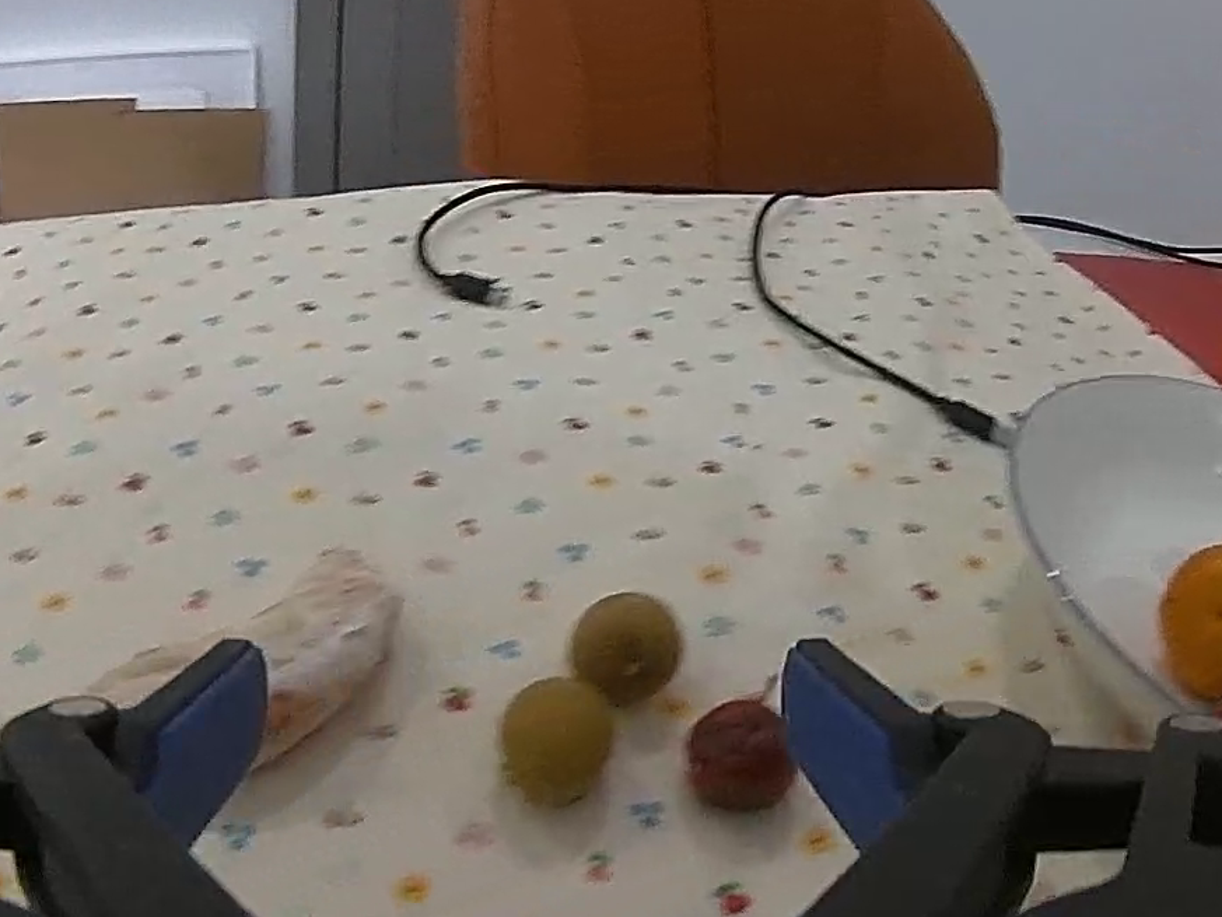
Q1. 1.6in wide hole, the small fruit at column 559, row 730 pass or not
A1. Yes.

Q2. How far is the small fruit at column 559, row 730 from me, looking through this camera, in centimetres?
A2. ~21.2cm.

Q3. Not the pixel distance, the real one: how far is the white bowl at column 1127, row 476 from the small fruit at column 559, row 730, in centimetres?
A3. ~22.8cm.

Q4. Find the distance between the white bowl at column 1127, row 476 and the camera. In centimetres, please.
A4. ~31.5cm.

